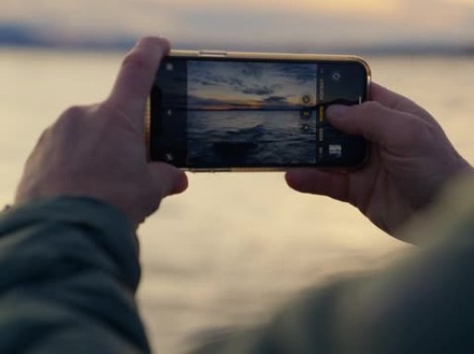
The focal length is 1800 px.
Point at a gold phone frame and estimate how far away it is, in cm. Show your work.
Pixel: (261, 57)
Endpoints: (146, 111), (370, 76)
Apparent size = √((370 − 146)² + (111 − 76)²) = 227 px
Physical size ≈ 14.7 cm
Distance from the camera = focal length × physical size ÷ apparent size = 1800 × 14.7 ÷ 227 = 116.6 cm
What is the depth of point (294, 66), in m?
1.179
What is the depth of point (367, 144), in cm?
118.7
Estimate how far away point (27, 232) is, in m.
0.811
